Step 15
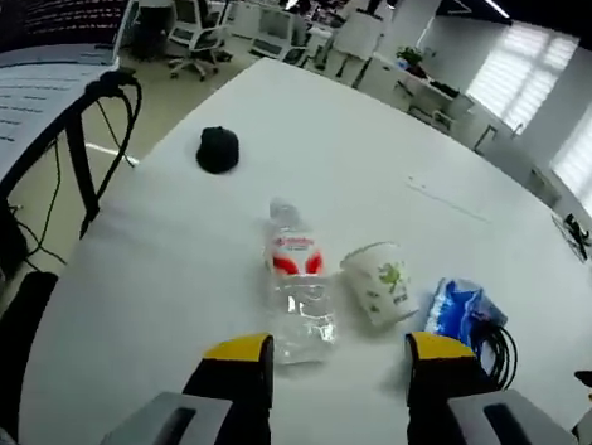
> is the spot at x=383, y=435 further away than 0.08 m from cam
yes
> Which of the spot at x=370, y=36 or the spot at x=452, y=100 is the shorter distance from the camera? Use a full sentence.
The spot at x=370, y=36 and the spot at x=452, y=100 differ in depth, and the closer of them is the spot at x=370, y=36.
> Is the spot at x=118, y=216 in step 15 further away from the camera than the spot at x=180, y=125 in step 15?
no
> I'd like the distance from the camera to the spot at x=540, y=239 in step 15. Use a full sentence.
Seen from the camera, the spot at x=540, y=239 in step 15 lies at a depth of 0.668 m.
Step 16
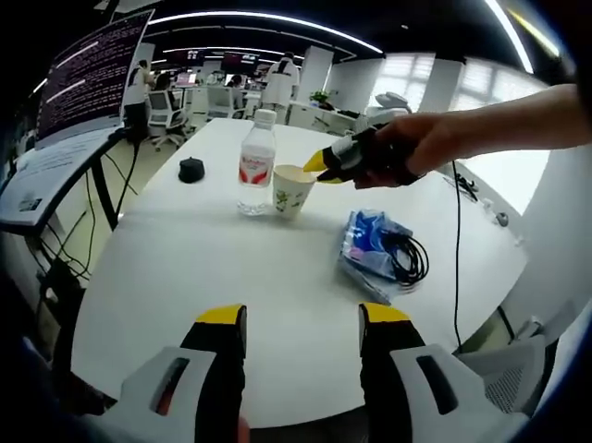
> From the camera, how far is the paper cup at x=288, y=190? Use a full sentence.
In this image, the depth of the paper cup at x=288, y=190 is roughly 0.313 m.
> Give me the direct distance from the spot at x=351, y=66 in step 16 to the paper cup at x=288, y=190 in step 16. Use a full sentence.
Measured point to point, the spot at x=351, y=66 in step 16 and the paper cup at x=288, y=190 in step 16 are 6.789 m apart.
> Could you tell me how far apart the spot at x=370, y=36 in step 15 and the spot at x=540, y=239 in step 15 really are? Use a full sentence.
Between the spot at x=370, y=36 in step 15 and the spot at x=540, y=239 in step 15, the distance is 2.381 m.
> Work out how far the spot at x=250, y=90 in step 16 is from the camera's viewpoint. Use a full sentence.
As far as I can tell, the spot at x=250, y=90 in step 16 is 2.650 m from the camera.
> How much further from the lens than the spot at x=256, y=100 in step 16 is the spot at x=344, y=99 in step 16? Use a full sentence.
From the camera, the spot at x=344, y=99 in step 16 is more distant than the spot at x=256, y=100 in step 16 by 2.537 m.
